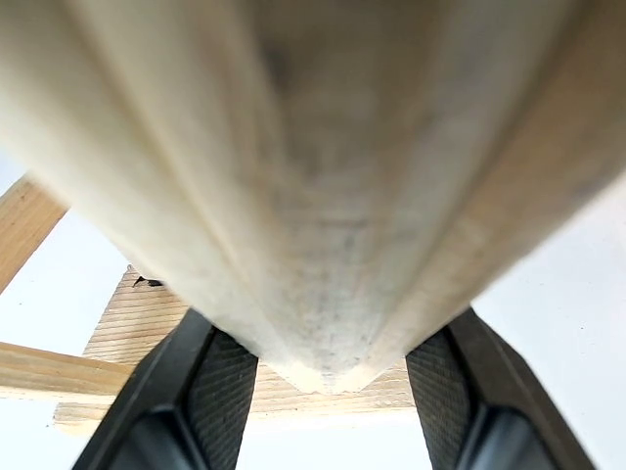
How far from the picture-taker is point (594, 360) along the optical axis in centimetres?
18.8

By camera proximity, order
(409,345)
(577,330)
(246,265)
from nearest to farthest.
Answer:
(246,265)
(409,345)
(577,330)

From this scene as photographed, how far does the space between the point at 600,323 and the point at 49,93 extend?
0.286 m

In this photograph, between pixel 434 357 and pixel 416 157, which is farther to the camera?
pixel 434 357

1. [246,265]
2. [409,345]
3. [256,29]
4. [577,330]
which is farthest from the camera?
[577,330]

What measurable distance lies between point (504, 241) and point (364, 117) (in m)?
0.032

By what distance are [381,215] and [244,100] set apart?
0.023 metres

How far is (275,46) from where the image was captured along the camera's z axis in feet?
0.099

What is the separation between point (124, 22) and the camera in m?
0.030

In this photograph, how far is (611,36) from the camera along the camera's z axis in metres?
0.031

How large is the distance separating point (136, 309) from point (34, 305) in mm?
150

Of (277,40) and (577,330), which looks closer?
(277,40)

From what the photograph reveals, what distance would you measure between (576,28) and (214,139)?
0.136 ft

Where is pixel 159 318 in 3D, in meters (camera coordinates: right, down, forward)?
(-0.111, 0.045, 0.204)

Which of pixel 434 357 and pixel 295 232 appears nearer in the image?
pixel 295 232

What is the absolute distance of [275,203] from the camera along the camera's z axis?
0.135 ft

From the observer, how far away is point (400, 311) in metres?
0.061

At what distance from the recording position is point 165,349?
0.062m

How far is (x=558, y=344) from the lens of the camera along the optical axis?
19.7cm

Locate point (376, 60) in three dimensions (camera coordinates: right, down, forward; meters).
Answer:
(0.006, -0.020, 0.031)

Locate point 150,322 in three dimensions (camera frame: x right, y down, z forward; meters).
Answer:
(-0.118, 0.047, 0.205)

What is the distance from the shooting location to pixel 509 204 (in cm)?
4.4

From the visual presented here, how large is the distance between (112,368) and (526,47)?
189 mm
